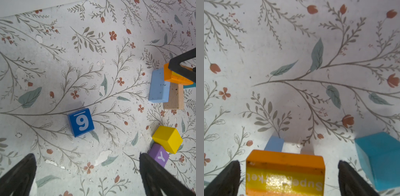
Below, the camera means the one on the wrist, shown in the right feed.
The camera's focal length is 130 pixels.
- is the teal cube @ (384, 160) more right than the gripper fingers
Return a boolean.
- true
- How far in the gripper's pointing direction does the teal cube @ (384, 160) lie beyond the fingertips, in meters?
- Roughly 0.005 m ahead of the tips.
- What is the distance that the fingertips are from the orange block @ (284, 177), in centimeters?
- Around 0.6 cm to the orange block @ (284, 177).
